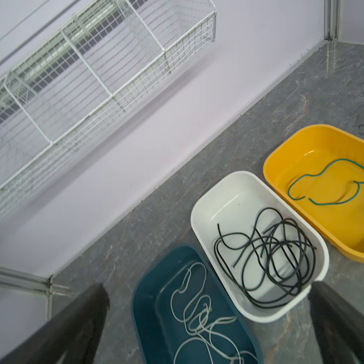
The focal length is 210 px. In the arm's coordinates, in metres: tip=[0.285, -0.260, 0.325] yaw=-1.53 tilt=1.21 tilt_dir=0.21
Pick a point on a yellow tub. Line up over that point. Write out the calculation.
Yellow tub: at (318, 129)
Going straight down, the gripper lands at: (286, 344)
Gap right in the picture ≈ 0.156 m
Gap up in the picture ≈ 0.321 m
Picture right, in the arm's axes = (cos(yaw), sin(yaw)) = (cos(-1.53), sin(-1.53)) = (0.041, -0.999)
Picture up, in the arm's axes = (-sin(yaw), cos(yaw)) = (0.999, 0.041)
Move = gap right * picture right + gap up * picture up = 0.156 * (0.041, -0.999) + 0.321 * (0.999, 0.041) = (0.327, -0.143) m
Target = tip + move = (0.285, -0.260) + (0.327, -0.143) = (0.612, -0.403) m
Distance to move = sqrt(0.327^2 + (-0.143)^2) = 0.357 m
Lined up before moving (within 0.02 m)? 0.357 >= 0.02, so no
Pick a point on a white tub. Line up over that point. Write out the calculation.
White tub: at (223, 189)
Going straight down, the gripper lands at: (286, 344)
Gap right in the picture ≈ -0.060 m
Gap up in the picture ≈ 0.260 m
Picture right, in the arm's axes = (cos(yaw), sin(yaw)) = (cos(-1.53), sin(-1.53)) = (0.041, -0.999)
Picture up, in the arm's axes = (-sin(yaw), cos(yaw)) = (0.999, 0.041)
Move = gap right * picture right + gap up * picture up = -0.060 * (0.041, -0.999) + 0.260 * (0.999, 0.041) = (0.257, 0.071) m
Target = tip + move = (0.285, -0.260) + (0.257, 0.071) = (0.542, -0.189) m
Distance to move = sqrt(0.257^2 + 0.071^2) = 0.267 m
Lined up before moving (within 0.02 m)? 0.267 >= 0.02, so no
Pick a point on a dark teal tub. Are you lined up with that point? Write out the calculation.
Dark teal tub: at (148, 299)
Going straight down, the gripper lands at: (286, 344)
Gap right in the picture ≈ -0.248 m
Gap up in the picture ≈ 0.076 m
Picture right, in the arm's axes = (cos(yaw), sin(yaw)) = (cos(-1.53), sin(-1.53)) = (0.041, -0.999)
Picture up, in the arm's axes = (-sin(yaw), cos(yaw)) = (0.999, 0.041)
Move = gap right * picture right + gap up * picture up = -0.248 * (0.041, -0.999) + 0.076 * (0.999, 0.041) = (0.066, 0.251) m
Target = tip + move = (0.285, -0.260) + (0.066, 0.251) = (0.351, -0.009) m
Distance to move = sqrt(0.066^2 + 0.251^2) = 0.260 m
Lined up (within 0.02 m)? 0.260 >= 0.02, so no
